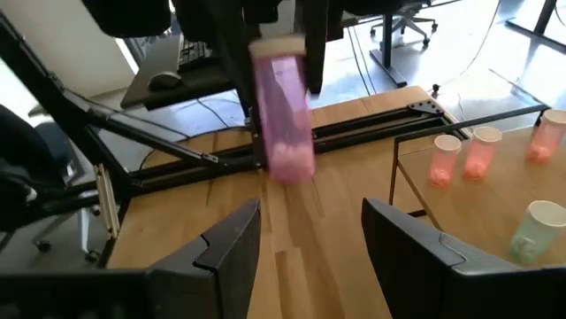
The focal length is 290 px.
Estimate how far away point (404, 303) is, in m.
0.077
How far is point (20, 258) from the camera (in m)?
1.650
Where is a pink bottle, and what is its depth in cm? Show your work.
Position in the image: (278, 53)
Edge pixels: (260, 113), (308, 107)
Span in the image = sqrt((308 - 260)^2 + (113 - 107)^2) = 48 px
Real span: about 2.4 cm
Distance = focal length * real span / span in the image = 290 * 2.4 / 48 = 14.5 cm
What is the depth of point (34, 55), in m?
0.441
